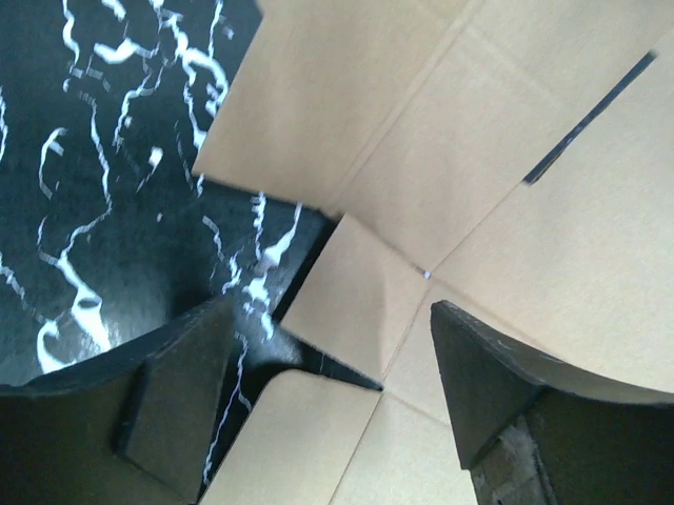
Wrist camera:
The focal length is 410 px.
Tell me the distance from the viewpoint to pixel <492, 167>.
Maybe 171 mm.
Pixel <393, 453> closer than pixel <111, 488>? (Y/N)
N
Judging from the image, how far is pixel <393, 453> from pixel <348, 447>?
Just about 23 mm.
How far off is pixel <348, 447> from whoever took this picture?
The camera is 177 mm from pixel <348, 447>.
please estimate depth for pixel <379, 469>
About 182 mm.
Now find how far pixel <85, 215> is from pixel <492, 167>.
I get 167 mm.
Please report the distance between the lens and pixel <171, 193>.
Approximately 172 mm.
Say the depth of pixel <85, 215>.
The camera is 162 mm from pixel <85, 215>.
